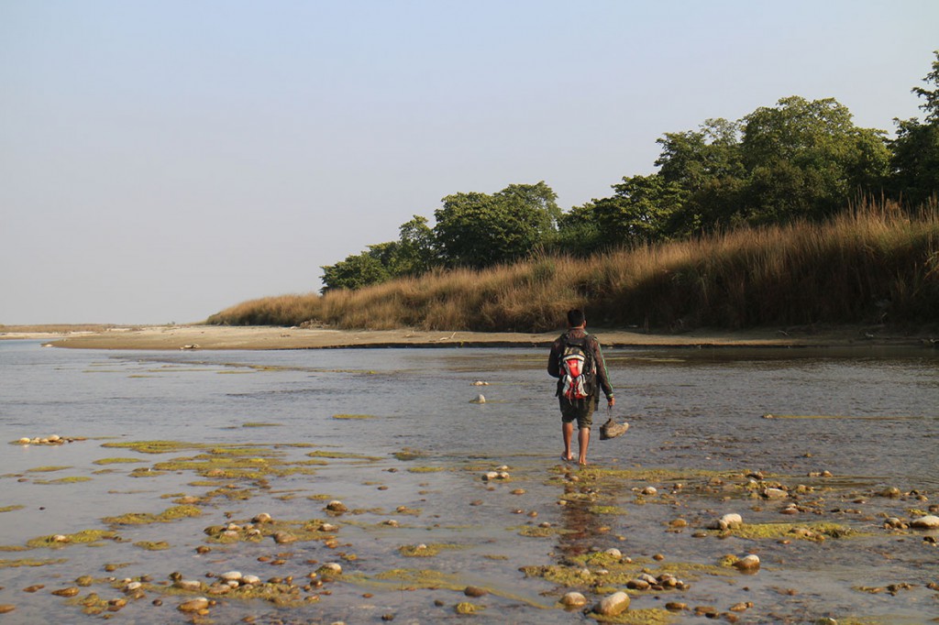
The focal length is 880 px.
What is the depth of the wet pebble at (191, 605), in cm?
428.5
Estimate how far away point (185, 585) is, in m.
4.578
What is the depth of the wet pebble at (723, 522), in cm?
553.1
